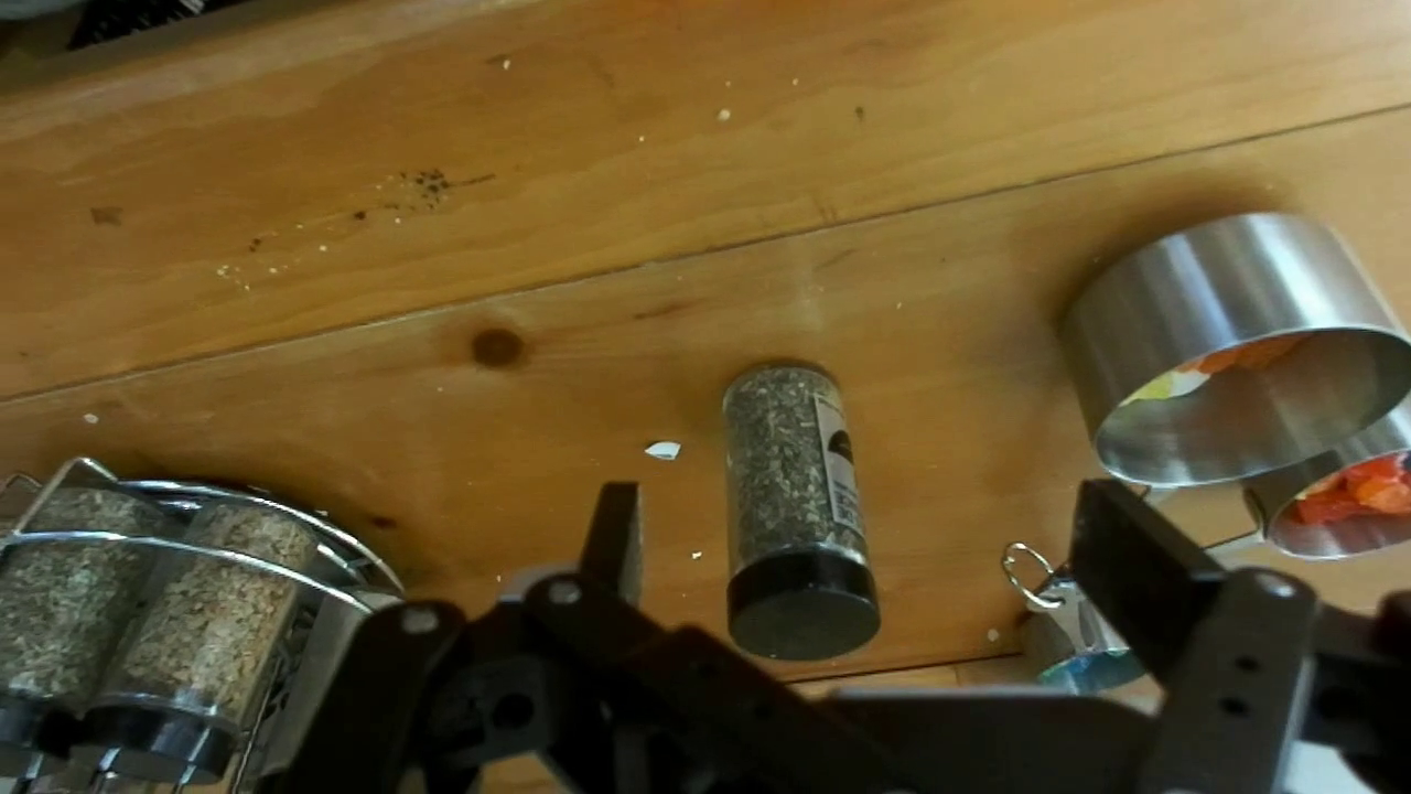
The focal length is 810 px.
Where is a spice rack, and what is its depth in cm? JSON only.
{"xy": [193, 591], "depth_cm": 27.3}
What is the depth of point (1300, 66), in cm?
20.3
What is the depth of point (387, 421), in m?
0.296
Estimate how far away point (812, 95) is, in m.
0.206
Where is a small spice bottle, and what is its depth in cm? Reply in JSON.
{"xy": [800, 597], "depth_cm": 22.3}
